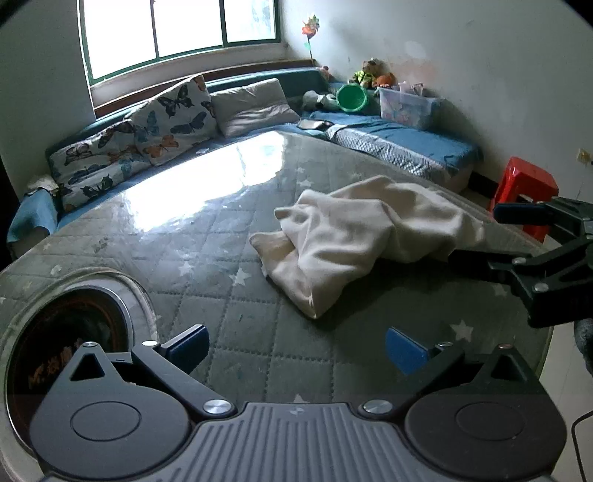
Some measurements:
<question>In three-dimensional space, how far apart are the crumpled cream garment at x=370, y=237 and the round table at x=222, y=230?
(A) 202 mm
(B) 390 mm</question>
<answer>A</answer>
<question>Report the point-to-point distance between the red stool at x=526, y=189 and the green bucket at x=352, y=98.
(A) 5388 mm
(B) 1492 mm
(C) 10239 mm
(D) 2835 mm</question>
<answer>B</answer>
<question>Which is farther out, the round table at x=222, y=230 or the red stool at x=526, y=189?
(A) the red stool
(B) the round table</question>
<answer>A</answer>
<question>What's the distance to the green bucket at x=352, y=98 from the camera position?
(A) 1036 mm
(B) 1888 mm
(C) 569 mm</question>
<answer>B</answer>
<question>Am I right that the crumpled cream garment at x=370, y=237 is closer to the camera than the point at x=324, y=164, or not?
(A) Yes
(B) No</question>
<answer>A</answer>
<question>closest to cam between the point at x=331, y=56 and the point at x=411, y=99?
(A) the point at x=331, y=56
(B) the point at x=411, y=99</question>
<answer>B</answer>
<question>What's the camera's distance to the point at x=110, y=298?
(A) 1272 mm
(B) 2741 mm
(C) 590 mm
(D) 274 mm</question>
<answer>D</answer>
